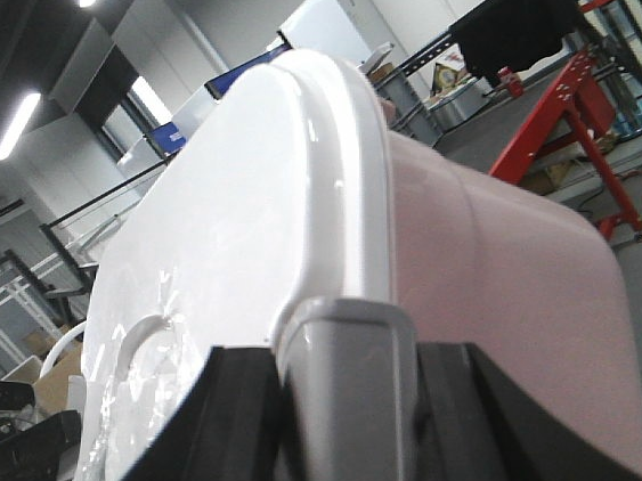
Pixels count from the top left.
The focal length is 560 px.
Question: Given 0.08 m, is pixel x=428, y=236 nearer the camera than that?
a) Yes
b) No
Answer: b)

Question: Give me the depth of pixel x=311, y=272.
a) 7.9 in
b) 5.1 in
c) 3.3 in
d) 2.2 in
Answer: b)

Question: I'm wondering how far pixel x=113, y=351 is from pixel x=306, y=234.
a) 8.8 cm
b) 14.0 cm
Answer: b)

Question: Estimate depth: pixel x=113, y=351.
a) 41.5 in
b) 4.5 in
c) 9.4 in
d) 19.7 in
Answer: c)

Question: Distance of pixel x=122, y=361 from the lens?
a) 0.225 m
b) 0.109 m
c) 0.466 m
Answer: a)

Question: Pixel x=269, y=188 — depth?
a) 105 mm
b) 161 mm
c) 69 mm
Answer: b)

